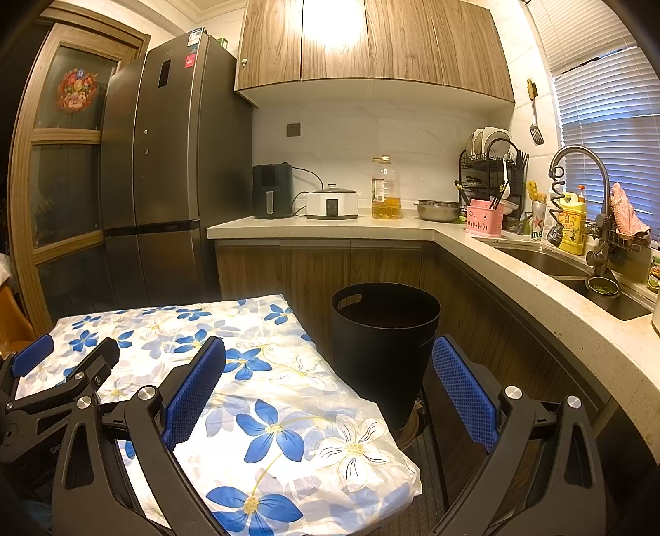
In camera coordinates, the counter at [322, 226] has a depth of 3 ft.
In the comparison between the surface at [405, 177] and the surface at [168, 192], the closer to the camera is the surface at [168, 192].
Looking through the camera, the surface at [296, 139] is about 5 ft away.
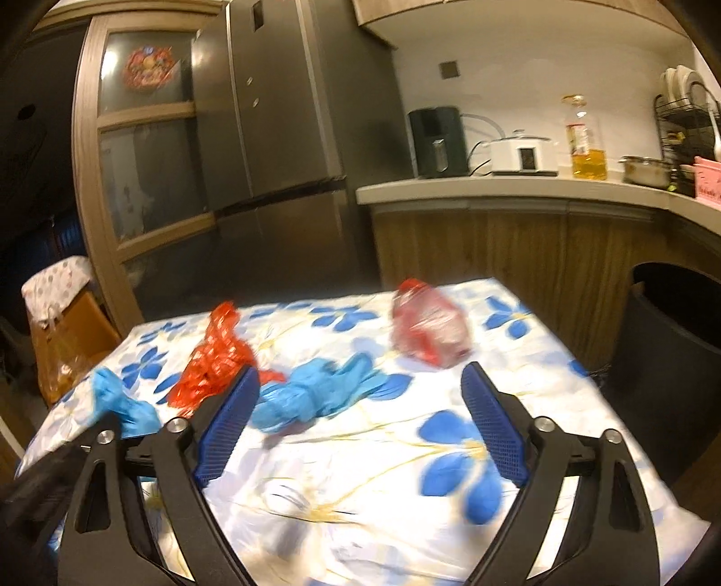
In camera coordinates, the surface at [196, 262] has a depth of 4 ft.
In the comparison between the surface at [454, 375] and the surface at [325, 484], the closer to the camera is the surface at [325, 484].
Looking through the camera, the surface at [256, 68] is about 2 ft away.
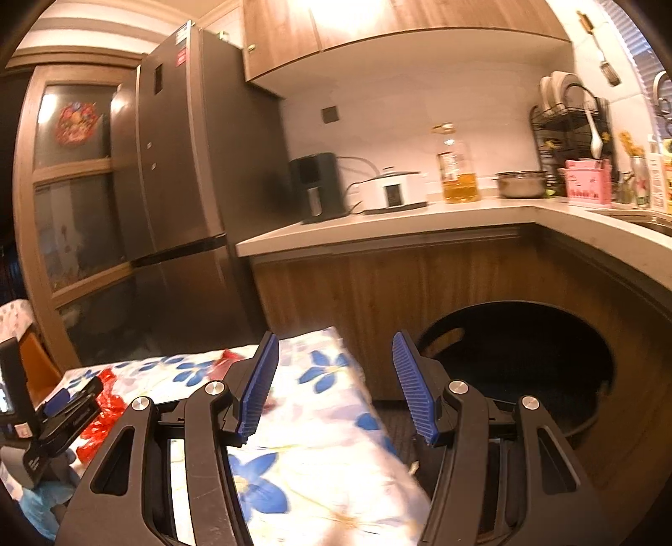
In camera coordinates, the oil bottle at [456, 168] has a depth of 3 ft.
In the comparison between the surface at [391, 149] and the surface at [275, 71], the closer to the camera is the surface at [275, 71].
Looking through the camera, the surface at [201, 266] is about 3 ft away.
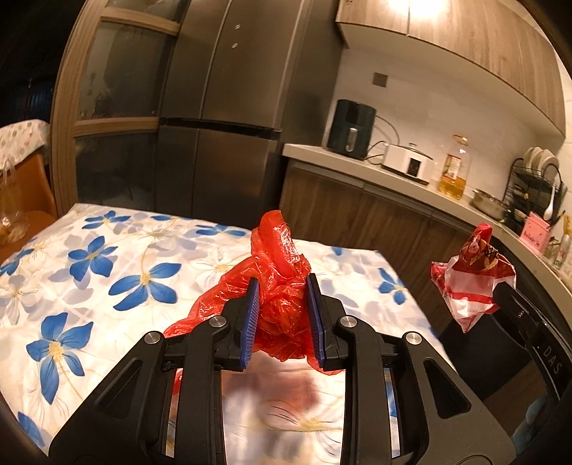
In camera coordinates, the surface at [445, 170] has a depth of 3 ft.
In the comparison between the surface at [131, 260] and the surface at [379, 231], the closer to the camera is the surface at [131, 260].
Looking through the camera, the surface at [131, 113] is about 3 ft away.
